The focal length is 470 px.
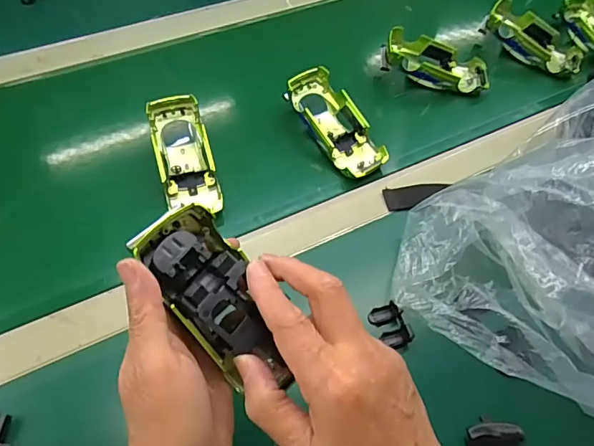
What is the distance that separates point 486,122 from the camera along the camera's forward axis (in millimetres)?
582

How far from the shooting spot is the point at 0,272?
432 millimetres

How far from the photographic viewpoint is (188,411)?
0.236 meters

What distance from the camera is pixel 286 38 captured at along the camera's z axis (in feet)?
1.981

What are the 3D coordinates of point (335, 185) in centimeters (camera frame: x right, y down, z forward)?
(4.0, -3.9, 48.9)

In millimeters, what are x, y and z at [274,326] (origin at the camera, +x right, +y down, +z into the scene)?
(-12, 54, 243)

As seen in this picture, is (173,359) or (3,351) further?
(3,351)

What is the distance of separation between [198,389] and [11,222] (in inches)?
12.39

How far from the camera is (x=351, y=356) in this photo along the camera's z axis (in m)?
0.230

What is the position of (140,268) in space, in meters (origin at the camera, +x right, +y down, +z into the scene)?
(-0.083, 0.024, 0.248)

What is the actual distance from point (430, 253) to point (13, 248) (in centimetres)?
38.8

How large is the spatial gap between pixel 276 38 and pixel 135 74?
0.181 meters

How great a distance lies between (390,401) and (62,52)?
0.547m

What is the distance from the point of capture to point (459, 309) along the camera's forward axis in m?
0.403

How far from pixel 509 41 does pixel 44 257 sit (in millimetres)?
599

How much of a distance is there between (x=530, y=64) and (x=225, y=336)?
57.0 centimetres

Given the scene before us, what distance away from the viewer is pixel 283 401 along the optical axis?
9.51 inches

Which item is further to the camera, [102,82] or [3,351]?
[102,82]

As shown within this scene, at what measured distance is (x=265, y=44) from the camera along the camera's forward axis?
594 millimetres

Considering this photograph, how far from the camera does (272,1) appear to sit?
65.5 centimetres

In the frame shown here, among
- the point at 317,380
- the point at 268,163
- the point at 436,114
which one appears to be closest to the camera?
the point at 317,380

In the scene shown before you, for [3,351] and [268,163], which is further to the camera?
[268,163]

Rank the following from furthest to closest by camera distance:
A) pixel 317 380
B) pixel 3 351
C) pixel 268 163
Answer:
pixel 268 163 > pixel 3 351 > pixel 317 380
